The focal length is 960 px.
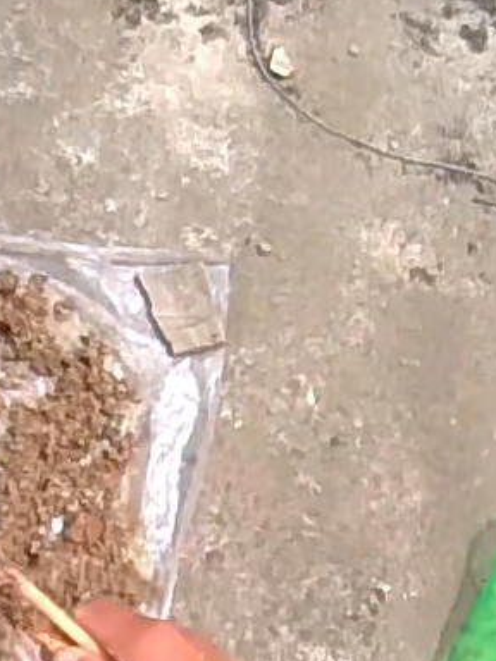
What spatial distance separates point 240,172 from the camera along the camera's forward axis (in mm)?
1575

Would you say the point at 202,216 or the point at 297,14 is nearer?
the point at 202,216

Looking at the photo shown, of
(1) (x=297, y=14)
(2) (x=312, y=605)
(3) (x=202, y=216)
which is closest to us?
(2) (x=312, y=605)

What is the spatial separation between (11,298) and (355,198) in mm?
581

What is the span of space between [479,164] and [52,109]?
0.728m

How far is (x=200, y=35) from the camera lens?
5.469 ft

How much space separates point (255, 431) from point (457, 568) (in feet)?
1.149

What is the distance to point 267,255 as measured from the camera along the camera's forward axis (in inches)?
59.87

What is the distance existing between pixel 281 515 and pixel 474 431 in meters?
0.331

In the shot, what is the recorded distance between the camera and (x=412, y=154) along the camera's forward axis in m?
1.645

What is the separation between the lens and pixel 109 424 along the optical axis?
1.402 metres

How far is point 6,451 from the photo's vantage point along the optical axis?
1381mm

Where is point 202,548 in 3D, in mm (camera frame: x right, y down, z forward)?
(-66, 311, 1383)

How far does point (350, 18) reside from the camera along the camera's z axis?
172.7 cm

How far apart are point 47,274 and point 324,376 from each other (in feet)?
1.484

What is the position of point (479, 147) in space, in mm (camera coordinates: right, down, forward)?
(395, -315, 1671)

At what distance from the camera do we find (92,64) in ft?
5.306

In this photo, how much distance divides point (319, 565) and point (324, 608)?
0.193ft

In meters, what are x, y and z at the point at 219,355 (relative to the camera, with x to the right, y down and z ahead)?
(-0.044, 0.038, 1.467)

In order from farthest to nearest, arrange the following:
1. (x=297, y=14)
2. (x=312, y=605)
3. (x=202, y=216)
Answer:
(x=297, y=14) → (x=202, y=216) → (x=312, y=605)

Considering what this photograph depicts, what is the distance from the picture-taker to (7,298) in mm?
1431

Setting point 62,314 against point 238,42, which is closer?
point 62,314
